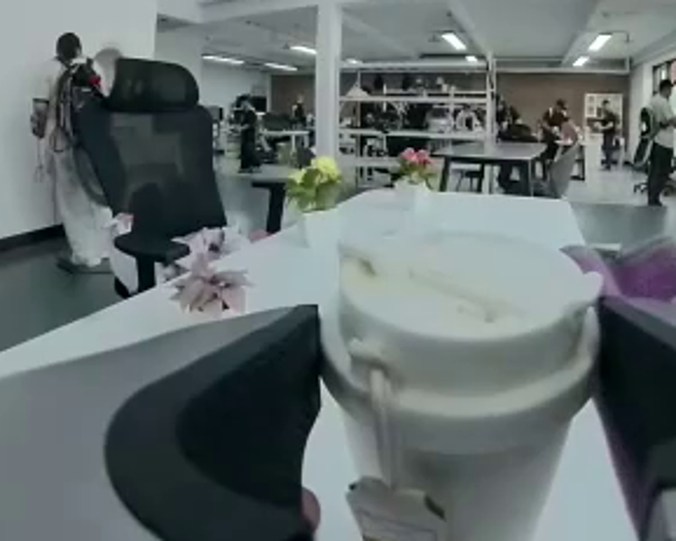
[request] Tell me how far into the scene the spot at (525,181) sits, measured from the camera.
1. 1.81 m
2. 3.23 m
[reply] 1. 1.81 m
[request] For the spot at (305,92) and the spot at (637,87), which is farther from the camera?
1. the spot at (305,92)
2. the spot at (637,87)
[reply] 1. the spot at (305,92)
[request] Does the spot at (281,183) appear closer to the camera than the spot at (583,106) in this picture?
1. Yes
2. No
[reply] 1. Yes
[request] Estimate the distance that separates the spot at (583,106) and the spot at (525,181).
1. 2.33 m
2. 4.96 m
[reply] 2. 4.96 m
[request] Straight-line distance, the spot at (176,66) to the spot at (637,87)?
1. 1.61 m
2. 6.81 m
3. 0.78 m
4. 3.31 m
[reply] 2. 6.81 m
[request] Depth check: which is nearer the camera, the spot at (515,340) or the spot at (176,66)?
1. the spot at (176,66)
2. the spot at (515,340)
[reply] 2. the spot at (515,340)
